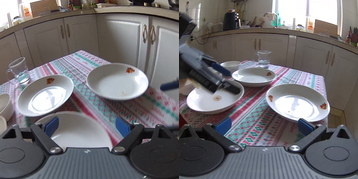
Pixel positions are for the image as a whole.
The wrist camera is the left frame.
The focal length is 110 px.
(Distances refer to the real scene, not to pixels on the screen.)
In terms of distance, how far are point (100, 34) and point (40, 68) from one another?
84.3 centimetres

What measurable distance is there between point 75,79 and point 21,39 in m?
0.767

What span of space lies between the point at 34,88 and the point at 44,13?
47.29 inches

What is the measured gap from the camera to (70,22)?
89.9 cm

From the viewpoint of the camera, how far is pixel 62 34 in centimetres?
92.9

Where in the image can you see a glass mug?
[18,71]

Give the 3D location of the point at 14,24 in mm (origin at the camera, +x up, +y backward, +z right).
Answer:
(775, -877, -875)

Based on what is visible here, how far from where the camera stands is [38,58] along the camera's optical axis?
0.928 m

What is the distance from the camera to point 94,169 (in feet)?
0.140

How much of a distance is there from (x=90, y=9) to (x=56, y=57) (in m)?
0.605

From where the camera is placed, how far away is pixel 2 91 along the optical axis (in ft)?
1.278

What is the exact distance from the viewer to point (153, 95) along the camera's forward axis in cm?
27.3

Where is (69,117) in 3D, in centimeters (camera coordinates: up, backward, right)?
(-5.9, -22.5, -4.3)

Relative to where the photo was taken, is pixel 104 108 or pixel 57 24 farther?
pixel 57 24

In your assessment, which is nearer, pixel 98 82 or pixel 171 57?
pixel 98 82

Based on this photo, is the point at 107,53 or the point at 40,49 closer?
the point at 40,49

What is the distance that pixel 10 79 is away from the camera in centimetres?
83.9

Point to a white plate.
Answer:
(45, 96)

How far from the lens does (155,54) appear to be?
66.9 centimetres

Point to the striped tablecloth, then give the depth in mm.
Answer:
[103, 109], 264 mm
